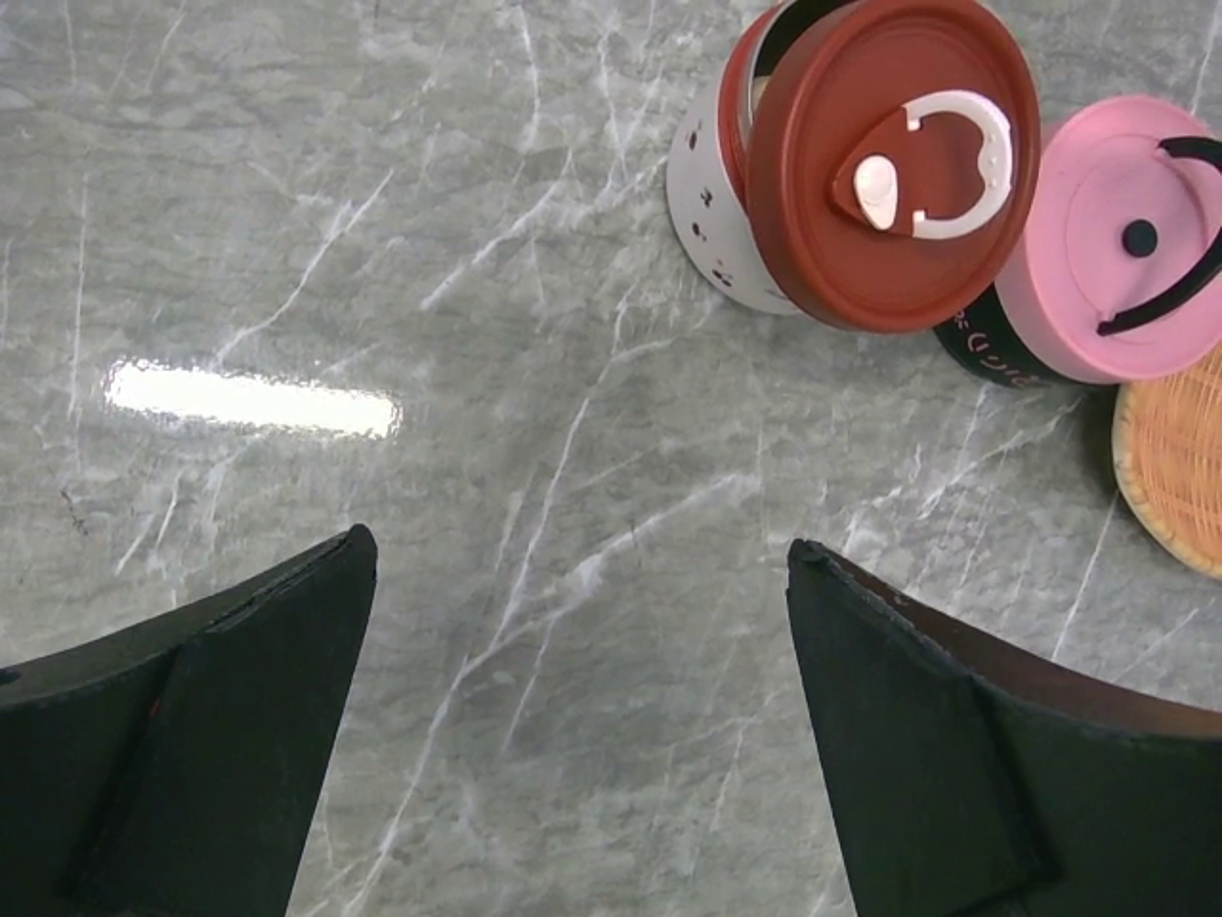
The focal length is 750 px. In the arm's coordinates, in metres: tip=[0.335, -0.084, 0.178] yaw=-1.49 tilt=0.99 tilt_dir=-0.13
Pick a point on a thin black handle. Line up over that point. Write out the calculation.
Thin black handle: at (1180, 148)
Where the gripper would land: (467, 534)
Gap right in the picture ≈ 0.280 m
Gap up in the picture ≈ 0.167 m
Picture right, in the arm's axes = (cos(yaw), sin(yaw)) = (cos(-1.49), sin(-1.49)) = (0.081, -0.997)
Picture up, in the arm's axes = (-sin(yaw), cos(yaw)) = (0.997, 0.081)
Move = gap right * picture right + gap up * picture up = 0.280 * (0.081, -0.997) + 0.167 * (0.997, 0.081) = (0.189, -0.266) m
New position = tip + move = (0.335, -0.084) + (0.189, -0.266) = (0.524, -0.350) m
Distance to move = sqrt(0.189^2 + (-0.266)^2) = 0.326 m
Already lined up (within 0.02 m)? 0.326 >= 0.02, so no
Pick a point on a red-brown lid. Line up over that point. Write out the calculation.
Red-brown lid: at (902, 106)
Where the gripper would land: (467, 534)
Gap right in the picture ≈ 0.127 m
Gap up in the picture ≈ 0.149 m
Picture right, in the arm's axes = (cos(yaw), sin(yaw)) = (cos(-1.49), sin(-1.49)) = (0.081, -0.997)
Picture up, in the arm's axes = (-sin(yaw), cos(yaw)) = (0.997, 0.081)
Move = gap right * picture right + gap up * picture up = 0.127 * (0.081, -0.997) + 0.149 * (0.997, 0.081) = (0.159, -0.115) m
New position = tip + move = (0.335, -0.084) + (0.159, -0.115) = (0.494, -0.199) m
Distance to move = sqrt(0.159^2 + (-0.115)^2) = 0.196 m
Already lined up (within 0.02 m)? 0.196 >= 0.02, so no
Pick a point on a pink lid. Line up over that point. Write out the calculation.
Pink lid: at (1110, 291)
Where the gripper would land: (467, 534)
Gap right in the picture ≈ 0.261 m
Gap up in the picture ≈ 0.108 m
Picture right, in the arm's axes = (cos(yaw), sin(yaw)) = (cos(-1.49), sin(-1.49)) = (0.081, -0.997)
Picture up, in the arm's axes = (-sin(yaw), cos(yaw)) = (0.997, 0.081)
Move = gap right * picture right + gap up * picture up = 0.261 * (0.081, -0.997) + 0.108 * (0.997, 0.081) = (0.129, -0.251) m
New position = tip + move = (0.335, -0.084) + (0.129, -0.251) = (0.464, -0.335) m
Distance to move = sqrt(0.129^2 + (-0.251)^2) = 0.282 m
Already lined up (within 0.02 m)? 0.282 >= 0.02, so no
